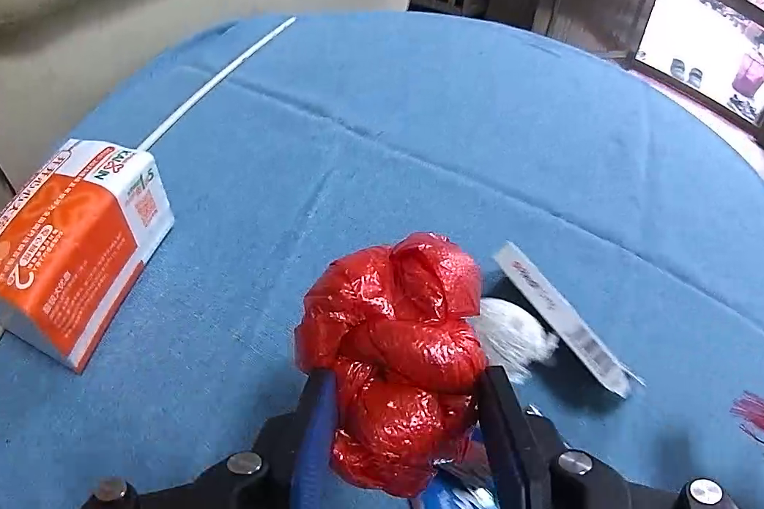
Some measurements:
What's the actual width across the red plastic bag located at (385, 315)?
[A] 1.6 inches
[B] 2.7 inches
[A] 1.6 inches
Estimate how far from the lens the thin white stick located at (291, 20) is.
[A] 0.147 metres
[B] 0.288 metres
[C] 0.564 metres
[C] 0.564 metres
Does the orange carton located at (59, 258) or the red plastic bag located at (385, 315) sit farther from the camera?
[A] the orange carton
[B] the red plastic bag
[A] the orange carton
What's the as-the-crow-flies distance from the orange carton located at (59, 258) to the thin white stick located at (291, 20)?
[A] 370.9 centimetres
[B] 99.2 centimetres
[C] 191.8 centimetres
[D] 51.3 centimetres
[D] 51.3 centimetres
